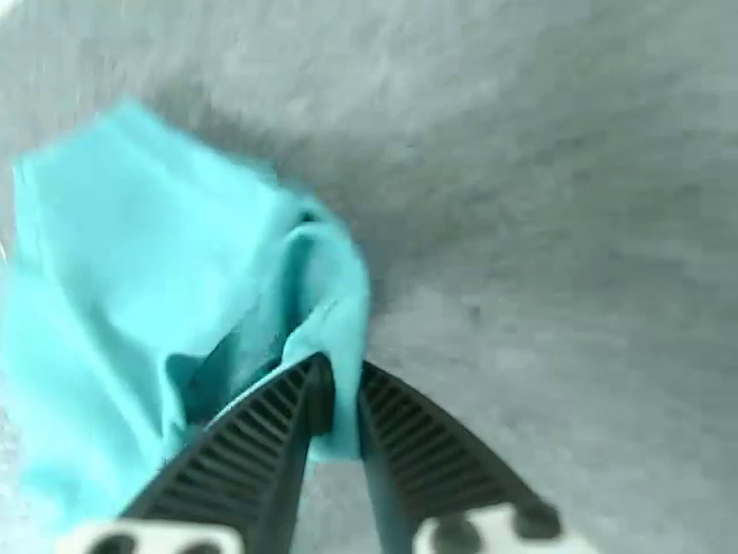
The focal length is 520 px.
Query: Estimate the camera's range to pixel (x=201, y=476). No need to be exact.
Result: I'd estimate 0.09 m.
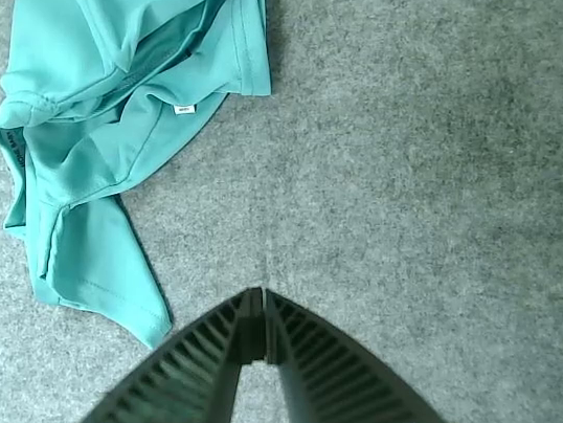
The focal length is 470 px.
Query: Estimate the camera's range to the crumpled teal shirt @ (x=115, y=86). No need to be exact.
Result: I'd estimate 0.23 m.
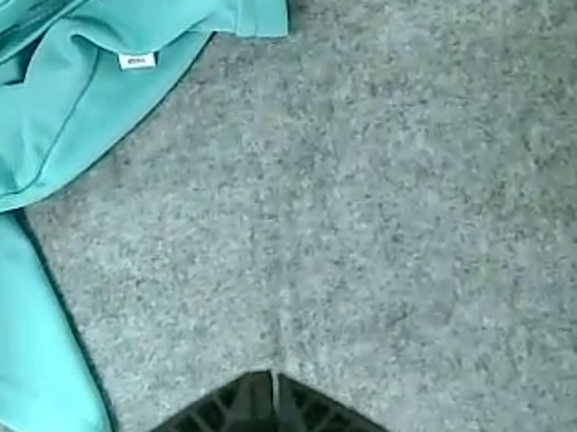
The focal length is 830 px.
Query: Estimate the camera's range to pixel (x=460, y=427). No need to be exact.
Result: I'd estimate 0.23 m.
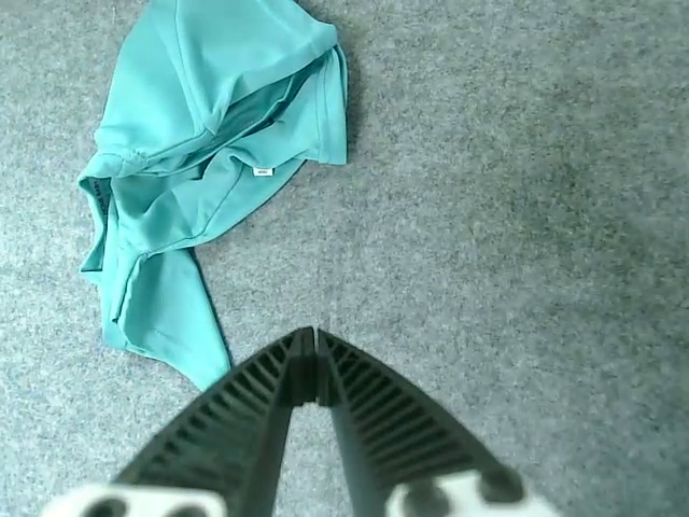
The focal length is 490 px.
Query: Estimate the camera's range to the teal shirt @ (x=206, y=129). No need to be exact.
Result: I'd estimate 0.24 m.
